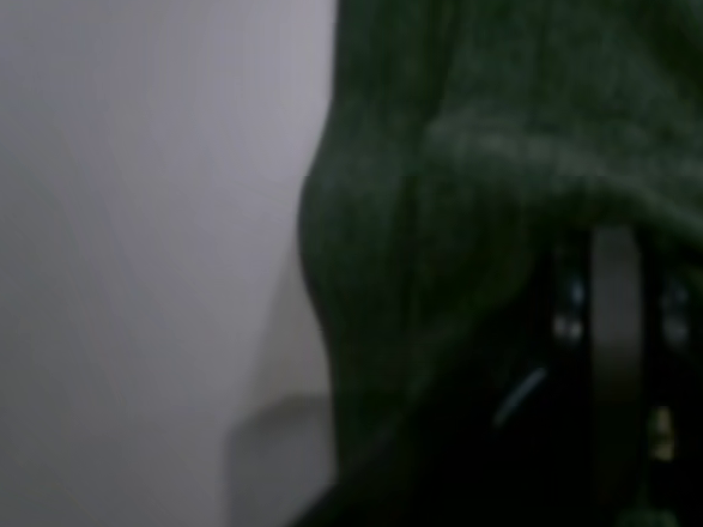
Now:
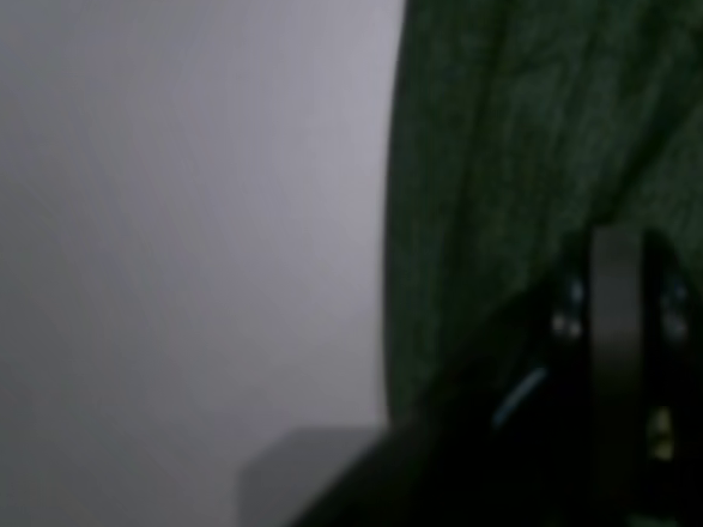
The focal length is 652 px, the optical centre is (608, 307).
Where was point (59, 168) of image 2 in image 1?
out of view
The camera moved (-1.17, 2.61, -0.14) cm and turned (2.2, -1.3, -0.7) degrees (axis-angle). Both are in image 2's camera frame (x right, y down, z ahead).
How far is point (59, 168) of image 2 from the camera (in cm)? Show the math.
Match in image 1: out of view, so can't triangulate
Estimated depth ≈ 13.7 cm
